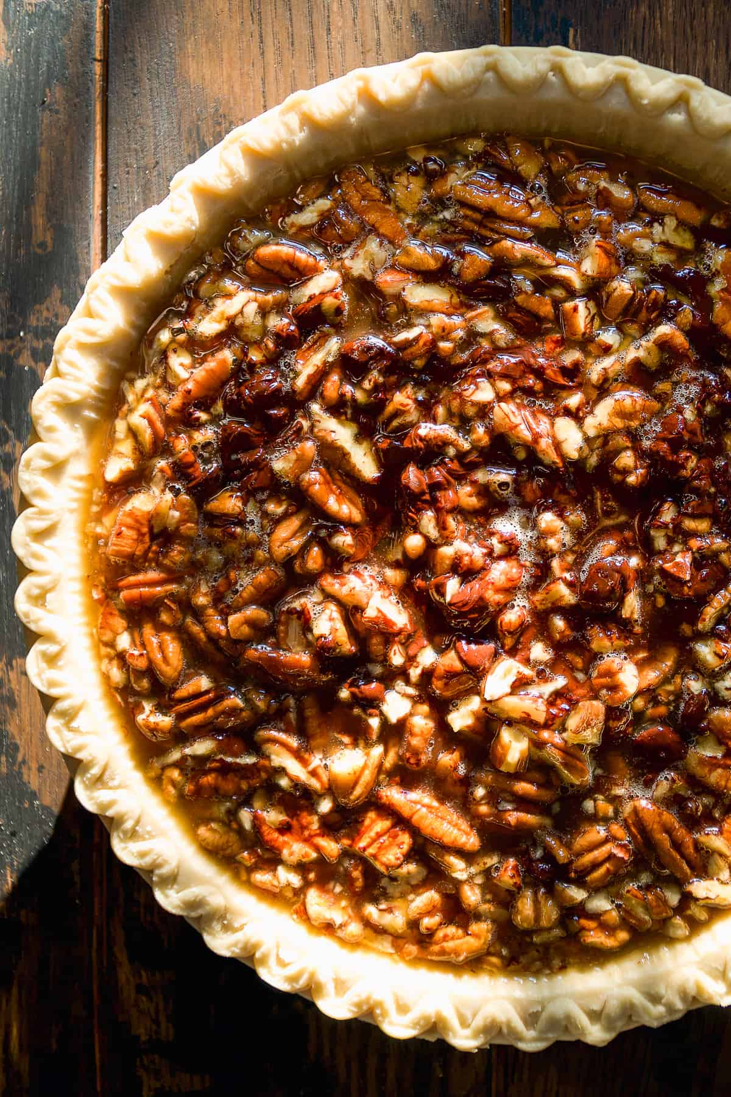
Range to the spot at 348,843? 30.1 centimetres.
In three-dimensional space, how far apart are the pecan half seen at 430,816 and the chopped pecan seen at 286,666? 5.1 centimetres.
Say the depth of the chopped pecan seen at 286,666. 29.8 centimetres.
How far does the camera sit from the pecan half seen at 430,816? 29.8 centimetres.
distance the spot at 136,177 and the spot at 83,645 13.1 centimetres.
